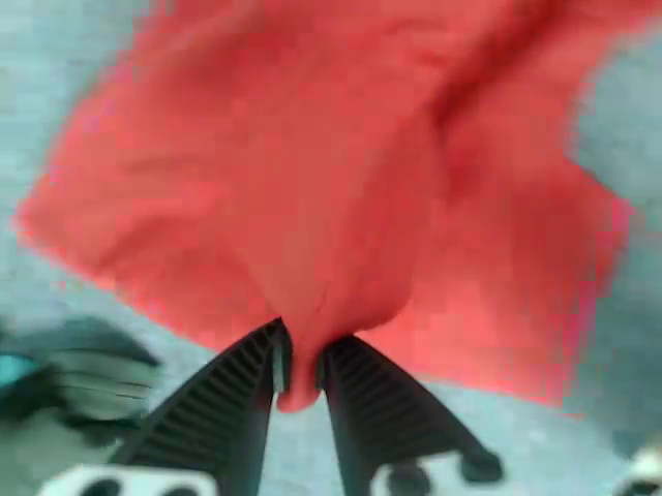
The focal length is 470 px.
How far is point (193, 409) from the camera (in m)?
0.094
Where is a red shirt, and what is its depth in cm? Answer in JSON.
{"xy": [341, 186], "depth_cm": 18.7}
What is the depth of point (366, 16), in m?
0.170
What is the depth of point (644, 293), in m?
0.207
